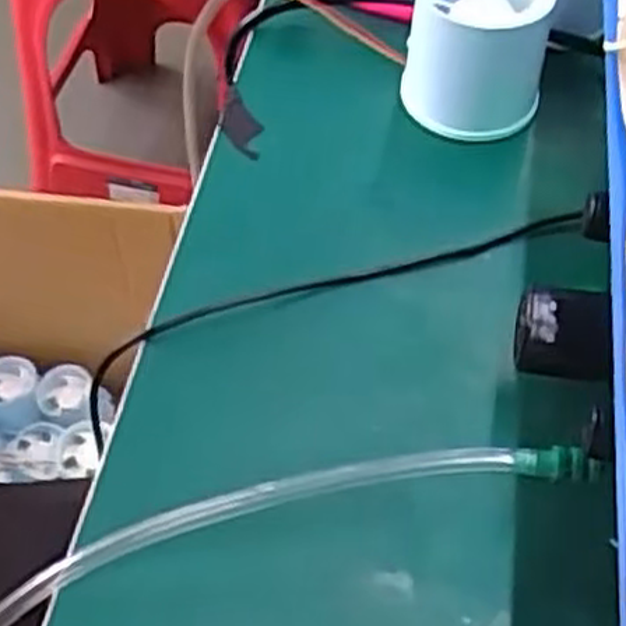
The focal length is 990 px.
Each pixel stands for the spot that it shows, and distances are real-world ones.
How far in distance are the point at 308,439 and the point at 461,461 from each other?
64 mm

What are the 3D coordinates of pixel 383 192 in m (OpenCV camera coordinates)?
(0.026, -0.045, 0.366)

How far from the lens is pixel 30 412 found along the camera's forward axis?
0.93 metres

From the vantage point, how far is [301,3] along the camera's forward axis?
414mm

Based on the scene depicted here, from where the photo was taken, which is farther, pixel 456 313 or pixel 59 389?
pixel 59 389

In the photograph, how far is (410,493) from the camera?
29.4 cm

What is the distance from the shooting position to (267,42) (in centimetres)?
42.4

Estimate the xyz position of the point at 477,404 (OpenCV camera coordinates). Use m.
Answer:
(0.054, 0.030, 0.320)

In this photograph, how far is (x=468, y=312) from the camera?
1.103ft

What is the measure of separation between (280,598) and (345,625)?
2.0cm

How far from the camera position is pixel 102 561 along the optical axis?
10.95 inches

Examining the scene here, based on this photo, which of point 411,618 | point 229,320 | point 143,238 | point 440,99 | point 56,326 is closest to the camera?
point 411,618

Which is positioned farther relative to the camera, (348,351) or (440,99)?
(440,99)

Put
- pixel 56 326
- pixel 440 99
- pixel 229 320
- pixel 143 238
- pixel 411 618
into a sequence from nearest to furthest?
pixel 411 618 < pixel 229 320 < pixel 440 99 < pixel 143 238 < pixel 56 326

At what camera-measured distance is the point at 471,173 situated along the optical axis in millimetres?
376

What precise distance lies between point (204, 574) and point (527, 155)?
20.5 cm

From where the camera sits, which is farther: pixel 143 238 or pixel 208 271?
pixel 143 238

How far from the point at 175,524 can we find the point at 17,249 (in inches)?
25.66

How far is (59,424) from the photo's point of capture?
912 millimetres

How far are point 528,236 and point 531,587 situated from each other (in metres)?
0.14

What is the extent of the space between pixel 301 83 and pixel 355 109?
0.03 meters

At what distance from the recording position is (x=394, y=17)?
422 mm

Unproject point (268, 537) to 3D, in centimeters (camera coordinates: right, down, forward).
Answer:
(-1.3, 6.5, 28.7)
